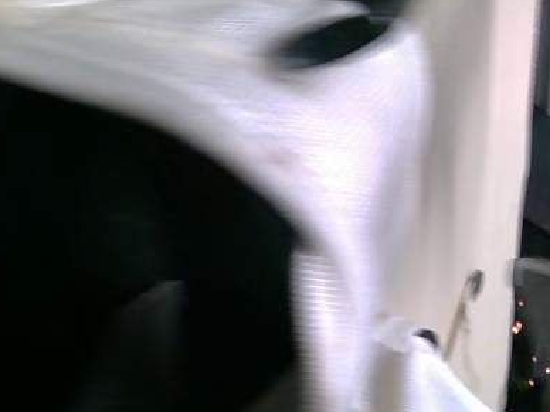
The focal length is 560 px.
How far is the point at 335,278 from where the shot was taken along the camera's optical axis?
7.6 centimetres

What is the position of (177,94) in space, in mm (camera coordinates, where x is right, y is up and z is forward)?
(-14, 16, 81)

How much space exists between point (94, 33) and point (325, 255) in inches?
2.01

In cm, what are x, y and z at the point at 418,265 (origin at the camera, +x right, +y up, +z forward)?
(9.4, -4.0, 35.9)

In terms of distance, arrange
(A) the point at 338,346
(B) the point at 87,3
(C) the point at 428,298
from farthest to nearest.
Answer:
(C) the point at 428,298, (B) the point at 87,3, (A) the point at 338,346

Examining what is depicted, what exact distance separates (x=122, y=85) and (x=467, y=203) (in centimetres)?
41.0

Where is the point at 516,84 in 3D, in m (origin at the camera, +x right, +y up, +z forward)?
(0.243, 0.121, 0.560)

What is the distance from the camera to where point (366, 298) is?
0.081 meters

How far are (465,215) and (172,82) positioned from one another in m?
0.415

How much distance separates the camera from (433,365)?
0.476 ft

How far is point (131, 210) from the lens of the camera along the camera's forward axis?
100 millimetres

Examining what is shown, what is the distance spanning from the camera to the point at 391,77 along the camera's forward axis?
0.424ft

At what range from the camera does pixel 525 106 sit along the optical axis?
630 millimetres

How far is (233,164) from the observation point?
77mm

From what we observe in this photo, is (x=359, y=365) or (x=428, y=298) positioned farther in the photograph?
(x=428, y=298)

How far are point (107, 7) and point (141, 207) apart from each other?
0.041 m

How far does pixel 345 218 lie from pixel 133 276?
0.133 feet

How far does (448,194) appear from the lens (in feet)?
1.288

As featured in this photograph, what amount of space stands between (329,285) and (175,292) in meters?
0.035

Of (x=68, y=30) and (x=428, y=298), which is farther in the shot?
(x=428, y=298)

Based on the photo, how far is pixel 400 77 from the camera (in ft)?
0.456

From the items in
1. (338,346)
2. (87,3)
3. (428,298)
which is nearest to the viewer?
(338,346)
